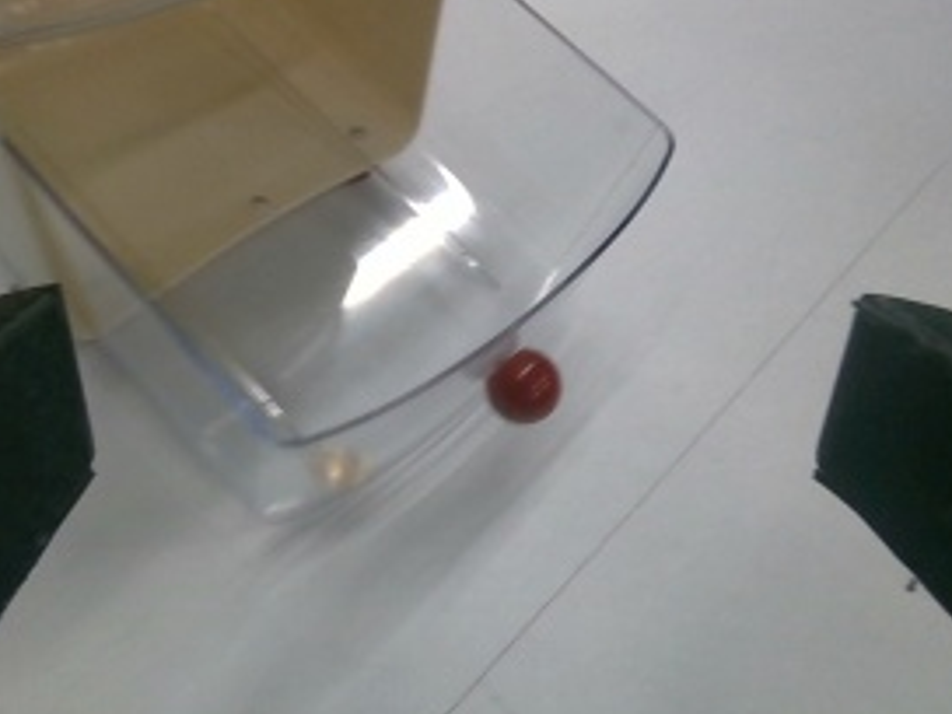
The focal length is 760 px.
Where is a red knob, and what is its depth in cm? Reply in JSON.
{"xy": [523, 386], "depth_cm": 16.8}
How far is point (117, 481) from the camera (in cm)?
19.4
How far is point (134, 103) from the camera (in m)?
0.237
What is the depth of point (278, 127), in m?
0.240
